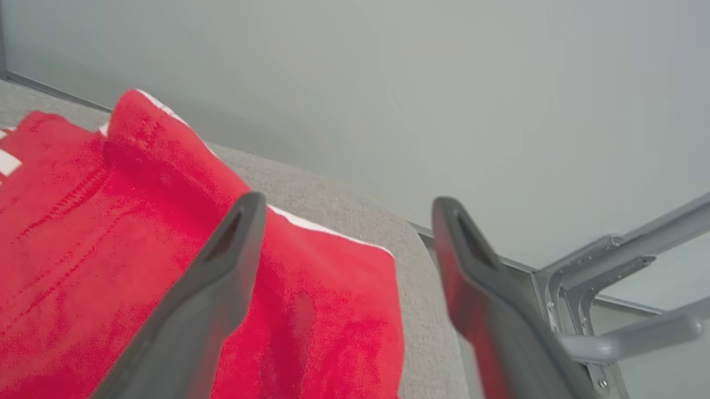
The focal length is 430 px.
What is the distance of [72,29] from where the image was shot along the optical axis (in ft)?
1.429

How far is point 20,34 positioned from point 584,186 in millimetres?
793

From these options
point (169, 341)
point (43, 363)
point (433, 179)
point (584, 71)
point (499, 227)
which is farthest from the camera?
point (499, 227)

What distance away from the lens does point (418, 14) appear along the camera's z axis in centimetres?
44.1

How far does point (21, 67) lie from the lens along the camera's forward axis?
0.471 m

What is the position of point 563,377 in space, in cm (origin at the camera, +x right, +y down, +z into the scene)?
(3.0, 2.6, 6.2)

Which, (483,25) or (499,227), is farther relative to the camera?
(499,227)

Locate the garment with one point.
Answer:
[57, 292]

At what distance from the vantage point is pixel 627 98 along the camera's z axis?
1.793 ft

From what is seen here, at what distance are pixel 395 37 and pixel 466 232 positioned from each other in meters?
0.414

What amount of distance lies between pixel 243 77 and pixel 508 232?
0.556 m

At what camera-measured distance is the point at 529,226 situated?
78.7 cm

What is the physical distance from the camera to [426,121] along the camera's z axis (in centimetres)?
56.4

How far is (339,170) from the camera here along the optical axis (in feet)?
2.084

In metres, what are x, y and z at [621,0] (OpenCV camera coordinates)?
(0.282, -0.211, 0.436)

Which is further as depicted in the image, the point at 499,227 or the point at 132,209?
the point at 499,227

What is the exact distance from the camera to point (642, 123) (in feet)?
1.916

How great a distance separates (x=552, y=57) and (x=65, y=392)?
0.533 m
